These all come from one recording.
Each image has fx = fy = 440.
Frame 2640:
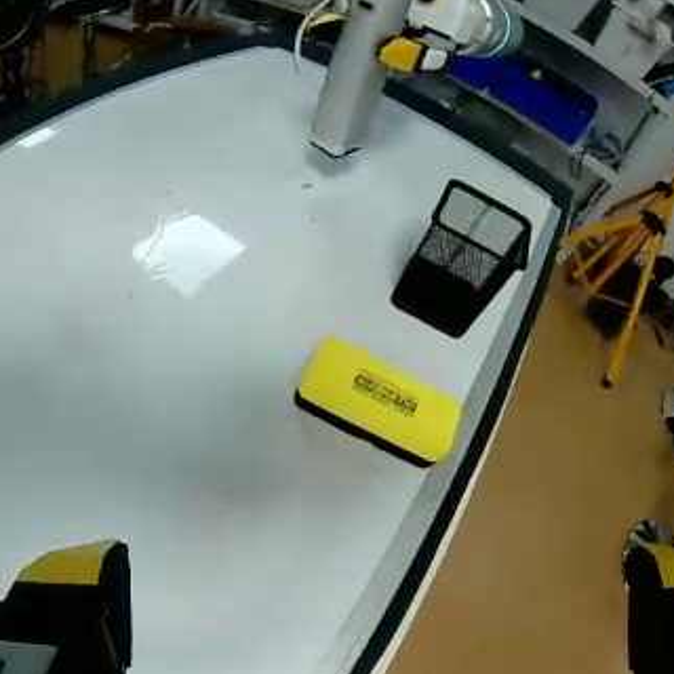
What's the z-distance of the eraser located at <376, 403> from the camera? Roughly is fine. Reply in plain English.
From where the picture was taken, the eraser located at <376, 403> is about 292mm away.
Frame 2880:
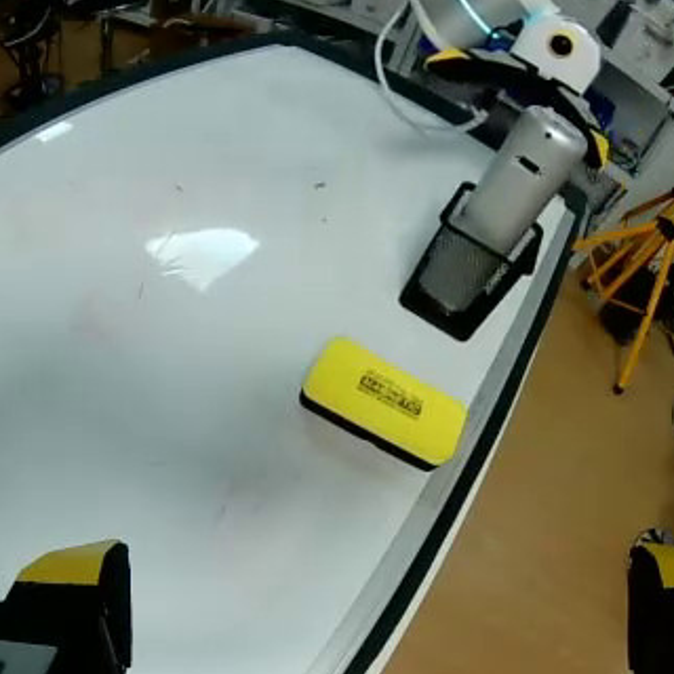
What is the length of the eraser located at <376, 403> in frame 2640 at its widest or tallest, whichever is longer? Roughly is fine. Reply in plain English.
The maximum extent of the eraser located at <376, 403> in frame 2640 is roughly 108mm.
